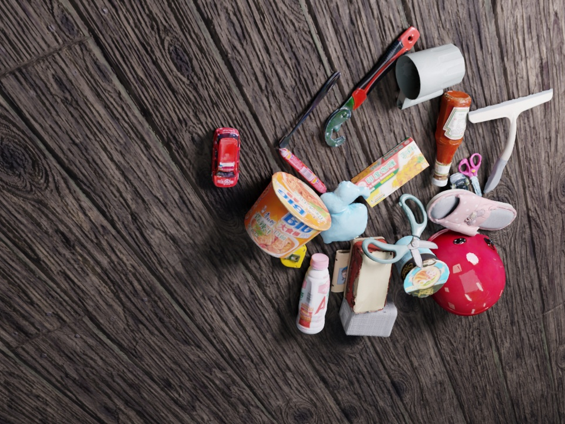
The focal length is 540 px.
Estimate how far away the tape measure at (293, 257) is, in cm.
119.2
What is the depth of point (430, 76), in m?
0.987
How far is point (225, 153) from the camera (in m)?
0.988
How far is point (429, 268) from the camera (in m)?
1.203
